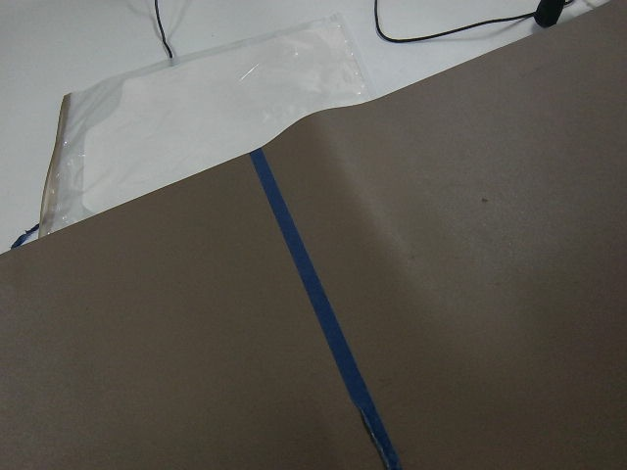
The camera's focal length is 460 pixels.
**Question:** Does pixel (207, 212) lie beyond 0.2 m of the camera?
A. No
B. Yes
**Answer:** B

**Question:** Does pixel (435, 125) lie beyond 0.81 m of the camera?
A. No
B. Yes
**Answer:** A

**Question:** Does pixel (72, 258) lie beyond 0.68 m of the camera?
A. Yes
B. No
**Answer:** B

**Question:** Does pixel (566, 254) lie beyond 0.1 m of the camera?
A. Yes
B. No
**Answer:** A

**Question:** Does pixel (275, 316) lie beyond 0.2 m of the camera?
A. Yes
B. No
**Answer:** A

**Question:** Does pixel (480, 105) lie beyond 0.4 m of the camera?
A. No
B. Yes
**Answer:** A

